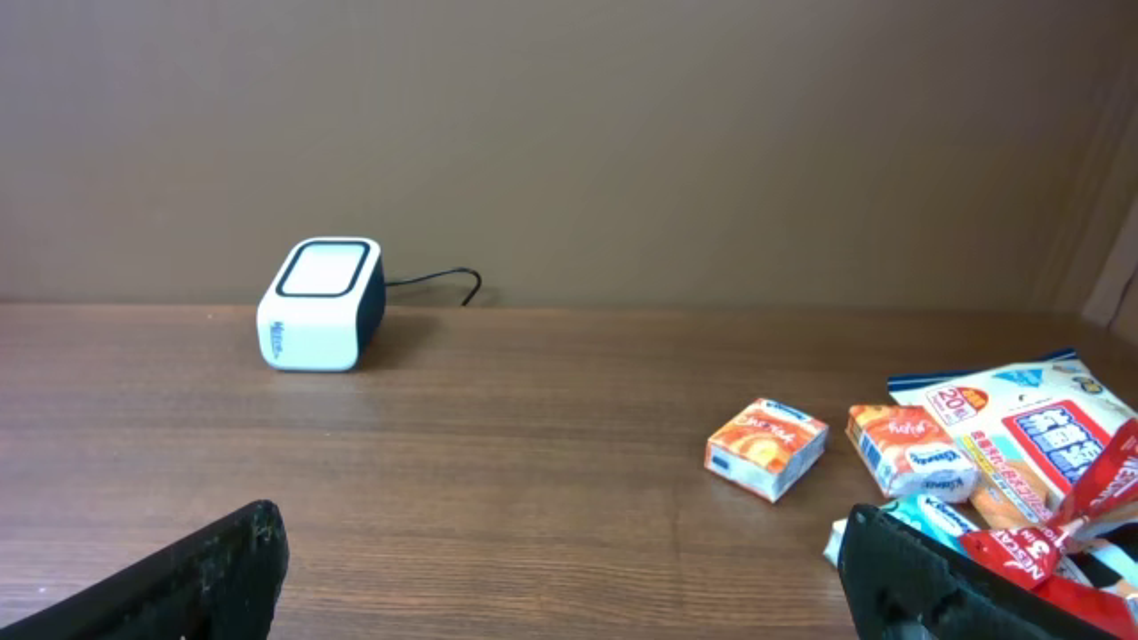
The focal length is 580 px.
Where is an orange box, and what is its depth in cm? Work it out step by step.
Location: (767, 447)
Edge pixels: (722, 425), (810, 469)
Size in pixels = √((810 - 722)² + (469 - 425)²) = 98 px
Physical size ≈ 6.3 cm
Depth = focal length × physical size / size in pixels = 580 × 6.3 / 98 = 37.3 cm
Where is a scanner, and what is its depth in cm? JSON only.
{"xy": [320, 304], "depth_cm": 49.6}
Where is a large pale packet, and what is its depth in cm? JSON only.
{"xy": [1030, 418], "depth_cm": 37.5}
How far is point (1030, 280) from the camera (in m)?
0.613
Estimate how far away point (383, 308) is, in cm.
57.8
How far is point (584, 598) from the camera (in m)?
0.302
